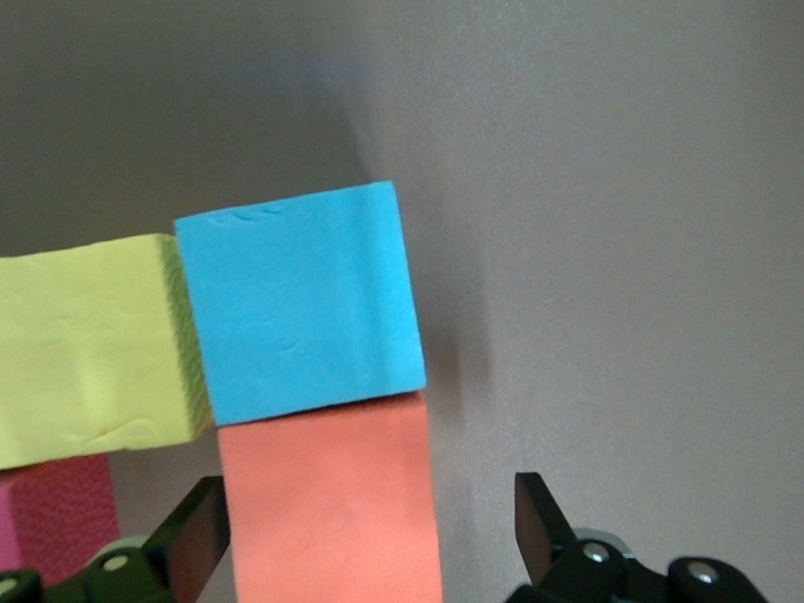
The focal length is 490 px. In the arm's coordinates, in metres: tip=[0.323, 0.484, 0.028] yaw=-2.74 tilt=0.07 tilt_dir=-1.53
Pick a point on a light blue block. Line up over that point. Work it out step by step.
Light blue block: at (299, 282)
Spot straight below the gripper: (372, 480)
Offset right in the image ~ -0.018 m
Offset up in the image ~ 0.067 m
Image right, in the arm's axes = (cos(yaw), sin(yaw)) = (cos(-2.74), sin(-2.74)) = (-0.920, -0.391)
Image up, in the arm's axes = (-sin(yaw), cos(yaw)) = (0.391, -0.920)
Move = offset right * image right + offset up * image up = -0.018 * (-0.920, -0.391) + 0.067 * (0.391, -0.920) = (0.043, -0.055) m
Target = tip + move = (0.323, 0.484) + (0.043, -0.055) = (0.366, 0.429) m
Distance to move = sqrt(0.043**2 + (-0.055)**2) = 0.070 m
Lined up before the move (within 0.02 m)? 0.070 >= 0.02, so no
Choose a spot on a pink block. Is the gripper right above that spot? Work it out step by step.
Pink block: at (331, 489)
Spot straight below the gripper: (372, 480)
Offset right in the image ~ -0.012 m
Offset up in the image ~ 0.008 m
Image right, in the arm's axes = (cos(yaw), sin(yaw)) = (cos(-2.74), sin(-2.74)) = (-0.920, -0.391)
Image up, in the arm's axes = (-sin(yaw), cos(yaw)) = (0.391, -0.920)
Move = offset right * image right + offset up * image up = -0.012 * (-0.920, -0.391) + 0.008 * (0.391, -0.920) = (0.014, -0.003) m
Target = tip + move = (0.323, 0.484) + (0.014, -0.003) = (0.337, 0.481) m
Distance to move = sqrt(0.014**2 + (-0.003)**2) = 0.014 m
Lined up (within 0.02 m)? 0.014 < 0.02, so yes
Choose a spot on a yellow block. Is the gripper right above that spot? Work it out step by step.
Yellow block: at (102, 376)
Spot straight below the gripper: (372, 480)
Offset right in the image ~ -0.073 m
Offset up in the image ~ 0.042 m
Image right, in the arm's axes = (cos(yaw), sin(yaw)) = (cos(-2.74), sin(-2.74)) = (-0.920, -0.391)
Image up, in the arm's axes = (-sin(yaw), cos(yaw)) = (0.391, -0.920)
Move = offset right * image right + offset up * image up = -0.073 * (-0.920, -0.391) + 0.042 * (0.391, -0.920) = (0.084, -0.010) m
Target = tip + move = (0.323, 0.484) + (0.084, -0.010) = (0.407, 0.474) m
Distance to move = sqrt(0.084**2 + (-0.010)**2) = 0.085 m
Lined up (within 0.02 m)? 0.085 >= 0.02, so no
